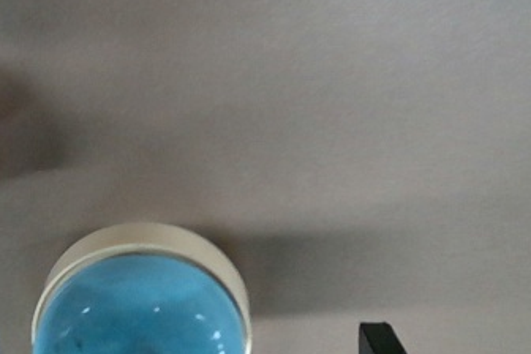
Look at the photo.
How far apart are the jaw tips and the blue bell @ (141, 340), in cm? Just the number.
1.5
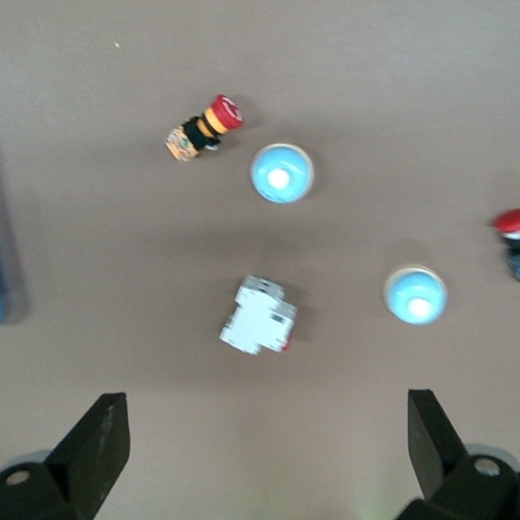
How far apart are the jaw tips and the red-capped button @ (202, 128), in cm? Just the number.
36.6
